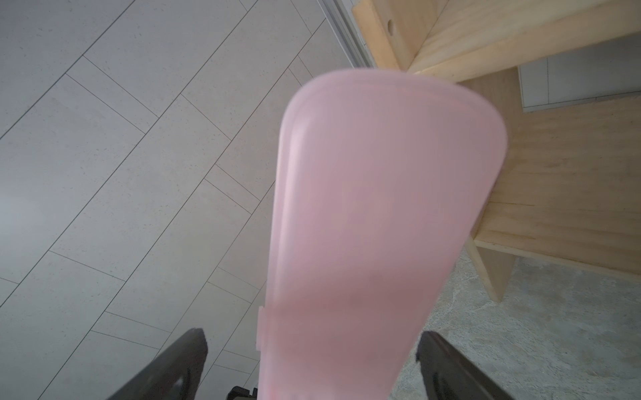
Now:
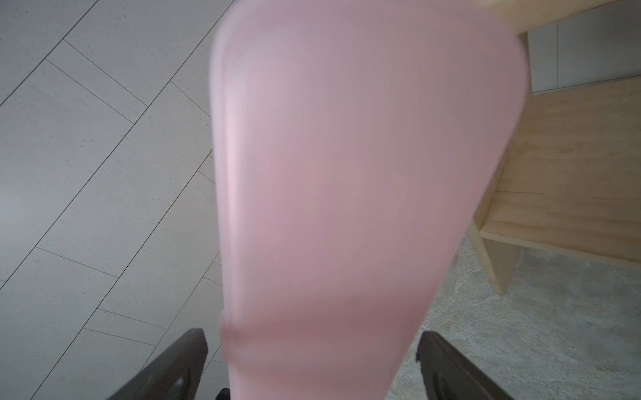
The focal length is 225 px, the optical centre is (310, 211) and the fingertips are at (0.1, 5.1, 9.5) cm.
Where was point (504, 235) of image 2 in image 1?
[497, 244]
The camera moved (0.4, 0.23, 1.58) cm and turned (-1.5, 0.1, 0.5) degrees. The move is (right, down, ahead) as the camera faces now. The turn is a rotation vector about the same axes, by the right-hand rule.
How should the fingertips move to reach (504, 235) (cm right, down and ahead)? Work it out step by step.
In image 1: (497, 244)
Lens distortion: small
With the camera's turn undone = (497, 244) rotated by (1.5, -0.1, -0.5) degrees = (496, 236)
Disparity in x = 496 - 504 = -8 px, too small to triangulate
Depth by eye ≈ 25.2 cm
Right of the camera ≈ 21.8 cm
Down from the camera ≈ 2.4 cm
From the fingertips = (right, down, depth) - fingertips = (21.8, 2.4, 25.2) - (0.1, 5.1, 9.5) = (21.7, -2.7, 15.7) cm
If I closed now, would that point be between the fingertips? no
